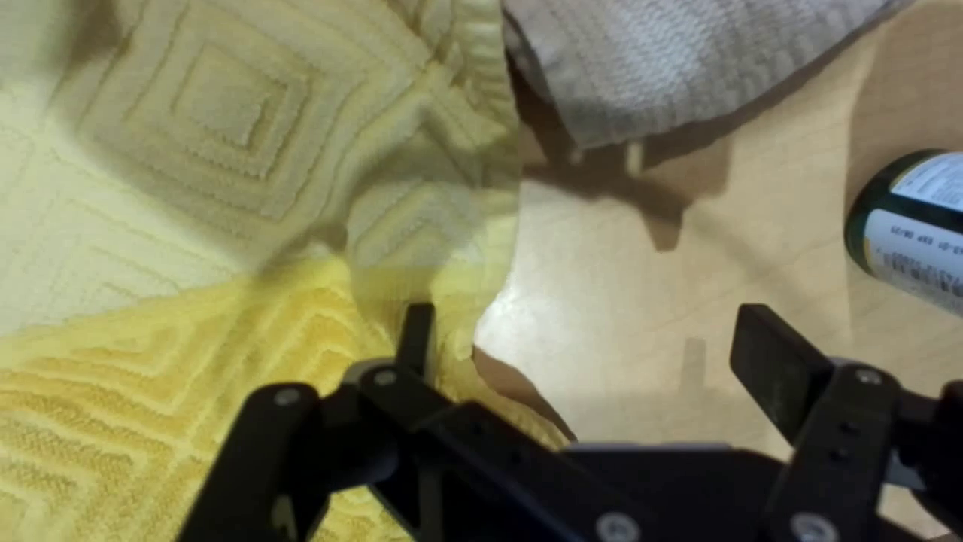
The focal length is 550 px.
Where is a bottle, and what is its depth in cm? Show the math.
Pixel: (911, 226)
Edges: (903, 156), (903, 289)
Apparent span = 289 - 156 = 133 px
Real span ≈ 4.6 cm
Depth = focal length * real span / apparent span = 550 * 4.6 / 133 = 19.0 cm
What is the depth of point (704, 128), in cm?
18.3
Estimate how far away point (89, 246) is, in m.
0.152
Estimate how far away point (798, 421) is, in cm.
13.0
